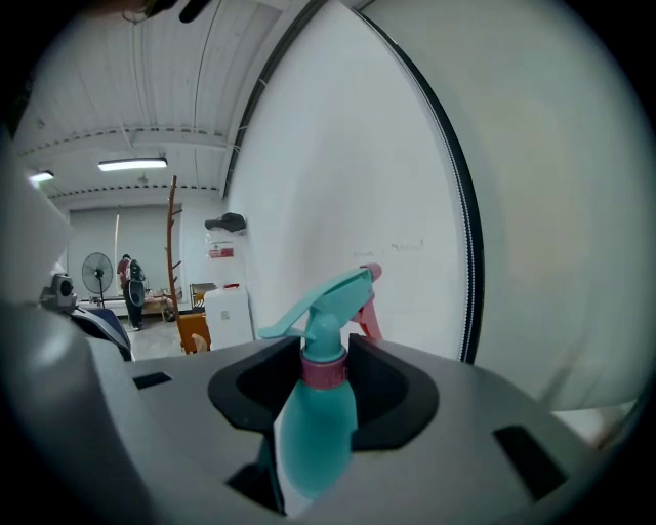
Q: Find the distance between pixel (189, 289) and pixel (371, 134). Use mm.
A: 4351 mm
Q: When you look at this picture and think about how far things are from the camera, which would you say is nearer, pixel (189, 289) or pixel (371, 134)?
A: pixel (371, 134)
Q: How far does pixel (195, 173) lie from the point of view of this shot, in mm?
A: 2418 mm
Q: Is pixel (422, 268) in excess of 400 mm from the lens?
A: no
